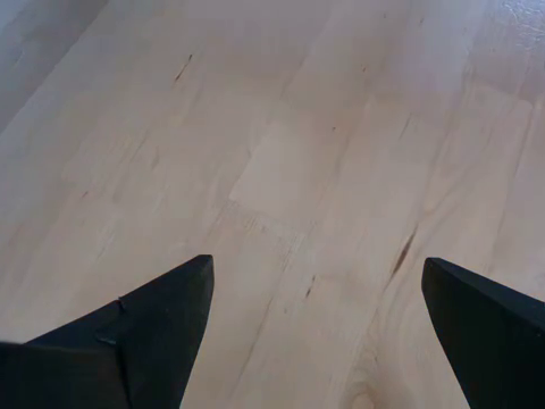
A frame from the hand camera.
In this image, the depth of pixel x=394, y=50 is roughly 234 millimetres.
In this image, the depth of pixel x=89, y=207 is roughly 202 millimetres.
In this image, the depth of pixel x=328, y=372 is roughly 172 millimetres.
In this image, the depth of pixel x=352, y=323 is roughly 179 millimetres.
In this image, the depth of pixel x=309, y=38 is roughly 239 millimetres.
